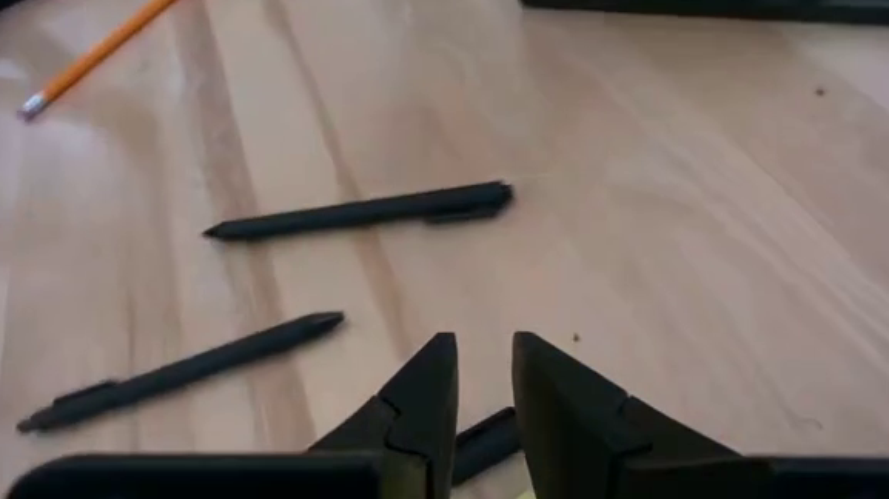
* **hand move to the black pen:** 0.5 cm right, 5.4 cm down and 3.4 cm forward
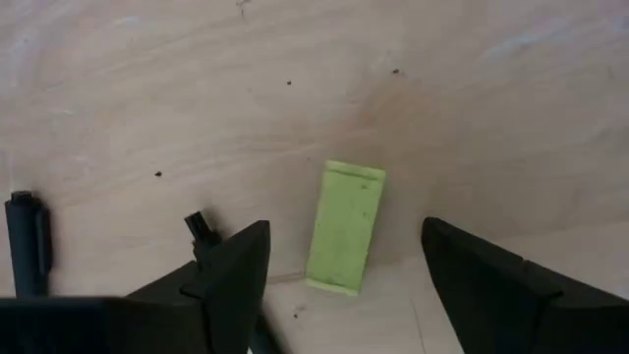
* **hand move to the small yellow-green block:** 0.1 cm left, 0.1 cm up and 0.2 cm forward
